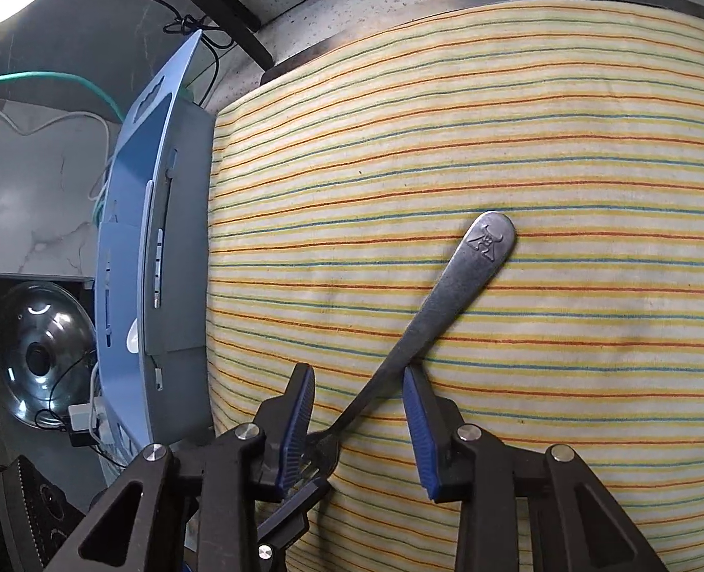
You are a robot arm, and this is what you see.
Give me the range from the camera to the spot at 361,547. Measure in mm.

around 123 mm

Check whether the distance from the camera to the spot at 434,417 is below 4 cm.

no

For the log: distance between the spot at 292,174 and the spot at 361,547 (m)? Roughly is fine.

around 0.20 m

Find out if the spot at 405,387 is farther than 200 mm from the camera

no

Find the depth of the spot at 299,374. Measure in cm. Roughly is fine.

around 11 cm

